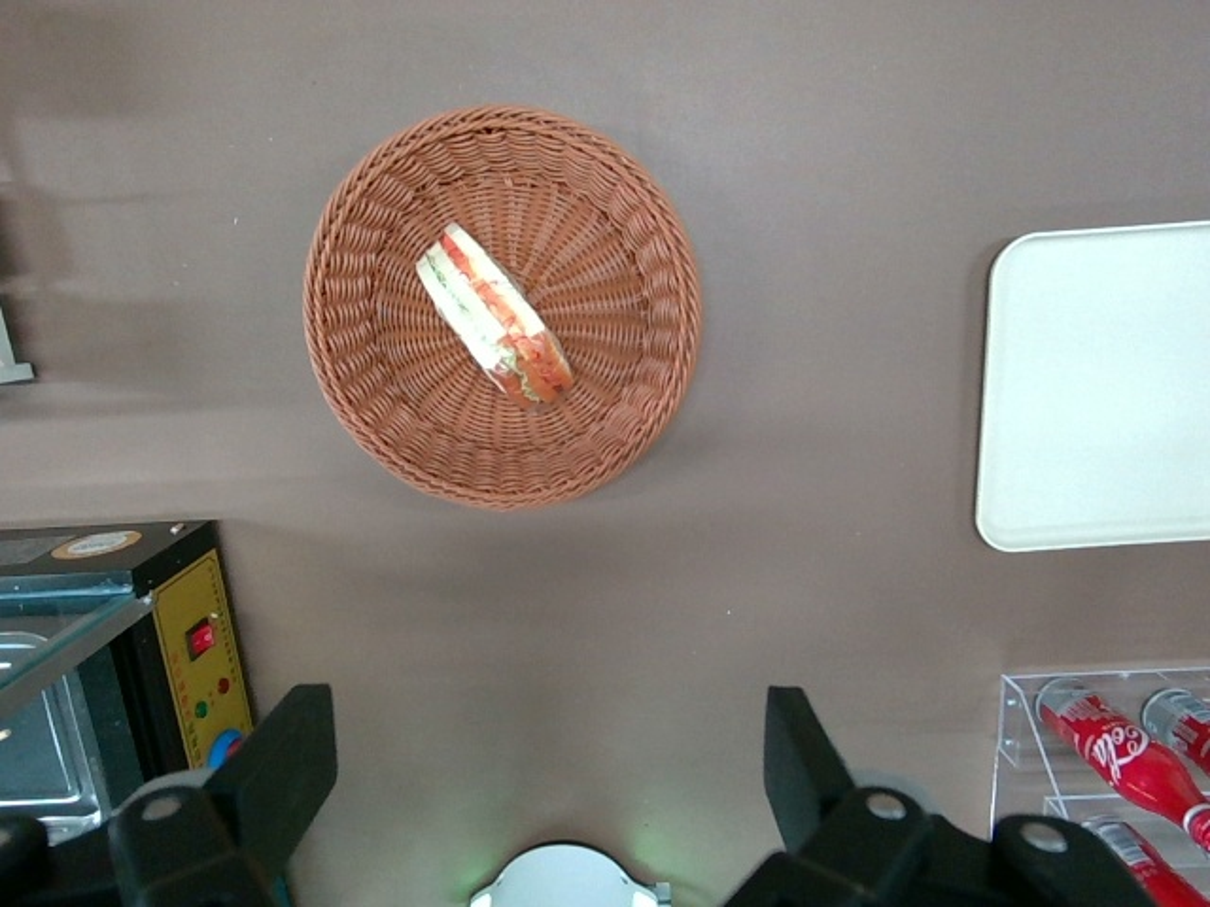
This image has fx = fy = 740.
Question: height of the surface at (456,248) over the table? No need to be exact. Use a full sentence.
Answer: The surface at (456,248) is 2 inches above the table.

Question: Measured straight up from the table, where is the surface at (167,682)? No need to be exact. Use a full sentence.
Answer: The surface at (167,682) is 4 inches above the table.

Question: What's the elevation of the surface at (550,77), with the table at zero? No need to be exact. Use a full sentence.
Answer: Relative to the table, the height of the surface at (550,77) is 0 inches.

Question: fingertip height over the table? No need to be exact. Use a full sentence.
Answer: The fingertips are 18 inches off the table.

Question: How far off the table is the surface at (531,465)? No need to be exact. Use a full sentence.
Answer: The surface at (531,465) is 1 inch above the table.

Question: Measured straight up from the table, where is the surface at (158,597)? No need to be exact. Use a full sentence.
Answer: Measured up from the table, the surface at (158,597) is at 4 inches.

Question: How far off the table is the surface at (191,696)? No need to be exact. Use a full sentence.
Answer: The surface at (191,696) is 4 inches above the table.

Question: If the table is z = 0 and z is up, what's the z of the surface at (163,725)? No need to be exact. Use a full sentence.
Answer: The surface at (163,725) is 5 inches above the table.

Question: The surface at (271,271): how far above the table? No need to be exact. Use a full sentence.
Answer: Relative to the table, the height of the surface at (271,271) is 0 inches.

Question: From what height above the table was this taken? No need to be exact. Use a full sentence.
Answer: The lens's height over the table is 24 inches.

